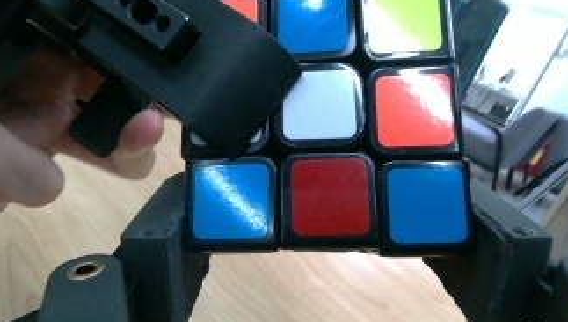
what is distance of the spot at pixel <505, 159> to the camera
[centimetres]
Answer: about 293.4 cm
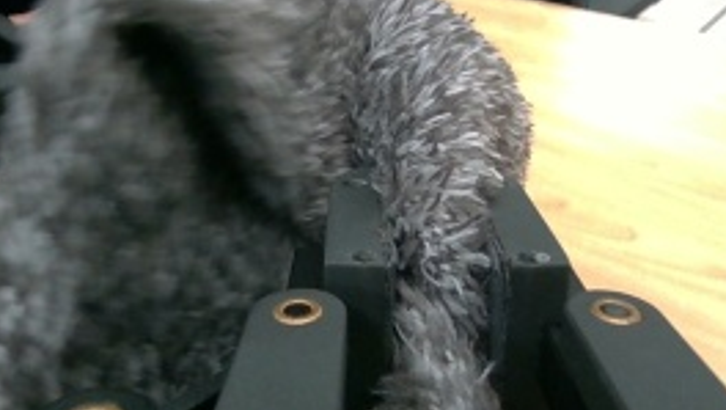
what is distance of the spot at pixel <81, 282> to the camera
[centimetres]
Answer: about 8.7 cm
